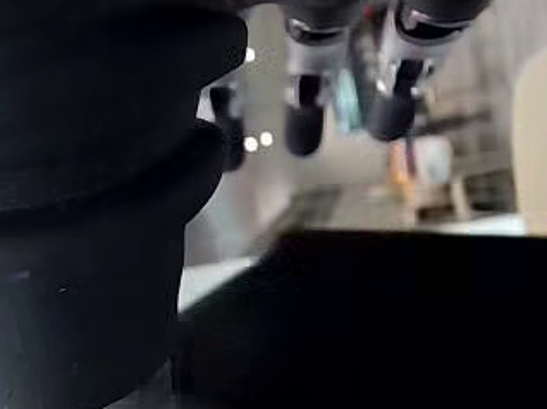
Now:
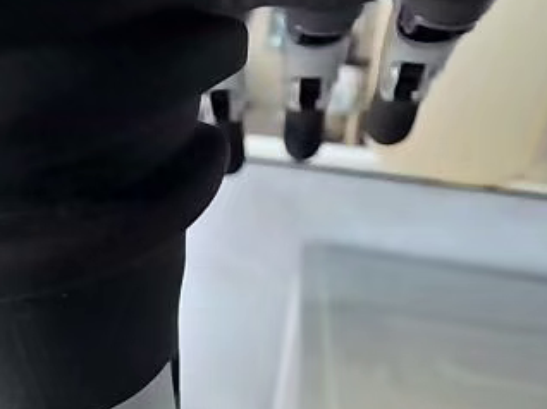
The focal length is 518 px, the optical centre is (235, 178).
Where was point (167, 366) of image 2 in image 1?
on the gripper
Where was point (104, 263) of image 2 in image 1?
on the gripper
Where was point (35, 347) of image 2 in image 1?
on the gripper
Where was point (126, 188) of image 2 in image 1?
on the gripper
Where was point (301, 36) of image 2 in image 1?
on the gripper
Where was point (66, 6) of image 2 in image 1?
on the gripper
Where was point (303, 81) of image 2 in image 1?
on the gripper
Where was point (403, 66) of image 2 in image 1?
on the gripper
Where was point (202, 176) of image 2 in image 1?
on the gripper
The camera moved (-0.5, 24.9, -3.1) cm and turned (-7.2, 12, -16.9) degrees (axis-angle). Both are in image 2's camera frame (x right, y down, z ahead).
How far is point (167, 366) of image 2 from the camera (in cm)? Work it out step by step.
In image 1: it moves with the camera, so can't triangulate
Depth by eye ≈ 7.9 cm
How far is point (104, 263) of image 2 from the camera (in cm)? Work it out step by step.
In image 1: it moves with the camera, so can't triangulate
Depth by eye ≈ 6.0 cm
